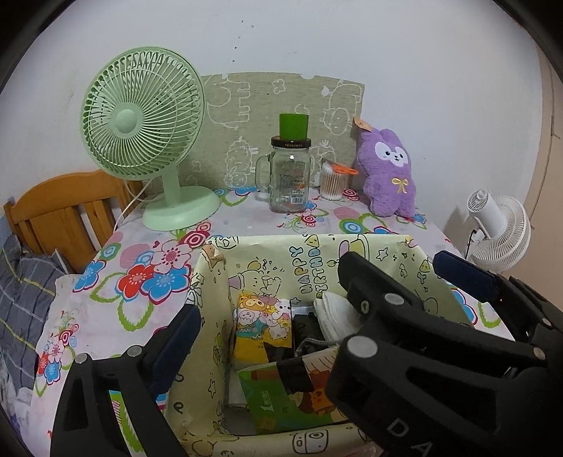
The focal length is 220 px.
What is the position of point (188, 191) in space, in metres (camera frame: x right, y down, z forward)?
(-0.212, -0.121, 0.439)

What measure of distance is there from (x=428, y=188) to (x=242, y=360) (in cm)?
69.8

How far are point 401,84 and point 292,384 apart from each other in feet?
2.071

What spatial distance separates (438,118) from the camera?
0.422m

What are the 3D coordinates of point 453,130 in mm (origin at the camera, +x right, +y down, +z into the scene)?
(523, -357, 440)

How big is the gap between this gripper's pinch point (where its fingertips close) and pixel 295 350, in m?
0.060

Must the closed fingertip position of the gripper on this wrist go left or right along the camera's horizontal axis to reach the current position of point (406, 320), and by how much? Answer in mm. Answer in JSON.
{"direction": "right", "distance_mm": 38}

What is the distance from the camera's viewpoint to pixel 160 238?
1.109ft

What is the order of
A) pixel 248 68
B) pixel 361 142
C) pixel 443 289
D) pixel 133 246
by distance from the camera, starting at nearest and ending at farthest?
pixel 443 289 < pixel 133 246 < pixel 248 68 < pixel 361 142

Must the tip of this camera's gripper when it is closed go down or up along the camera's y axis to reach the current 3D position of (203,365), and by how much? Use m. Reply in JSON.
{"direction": "down", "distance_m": 0.038}

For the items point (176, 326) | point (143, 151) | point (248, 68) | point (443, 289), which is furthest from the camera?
point (248, 68)

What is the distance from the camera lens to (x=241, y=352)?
5.72 inches

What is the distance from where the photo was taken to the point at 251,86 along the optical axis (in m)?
0.377

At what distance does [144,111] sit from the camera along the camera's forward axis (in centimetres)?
19.8

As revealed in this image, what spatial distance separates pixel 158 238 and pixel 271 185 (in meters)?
0.228

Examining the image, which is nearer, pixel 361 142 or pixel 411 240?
pixel 411 240

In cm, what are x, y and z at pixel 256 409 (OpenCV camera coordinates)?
(-1.8, 10.7, 11.1)

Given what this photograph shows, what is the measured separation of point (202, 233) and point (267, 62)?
393 mm

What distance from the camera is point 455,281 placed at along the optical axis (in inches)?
4.41

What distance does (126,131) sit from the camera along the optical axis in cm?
20.5

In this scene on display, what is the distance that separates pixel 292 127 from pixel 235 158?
196 mm

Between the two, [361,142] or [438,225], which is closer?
[361,142]

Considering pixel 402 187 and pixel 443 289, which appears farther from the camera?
pixel 402 187

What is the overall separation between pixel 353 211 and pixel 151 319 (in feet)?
1.346

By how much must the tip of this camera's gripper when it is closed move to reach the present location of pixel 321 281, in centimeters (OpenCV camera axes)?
(3.6, -0.1, 7.2)

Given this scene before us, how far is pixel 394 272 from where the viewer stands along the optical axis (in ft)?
0.666

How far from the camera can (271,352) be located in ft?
0.496
